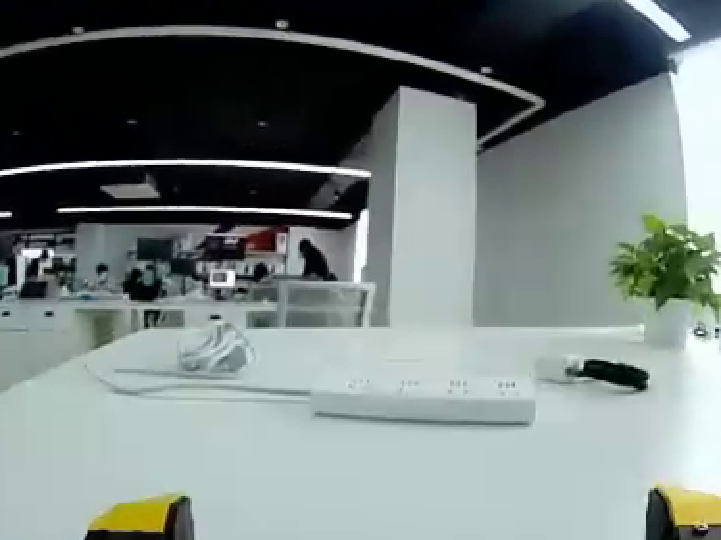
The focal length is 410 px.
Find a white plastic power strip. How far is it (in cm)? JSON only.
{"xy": [472, 398], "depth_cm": 34.9}
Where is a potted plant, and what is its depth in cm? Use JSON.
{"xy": [671, 268], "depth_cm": 92.1}
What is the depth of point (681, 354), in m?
0.789
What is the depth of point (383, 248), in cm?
322.3
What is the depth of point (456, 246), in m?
3.295
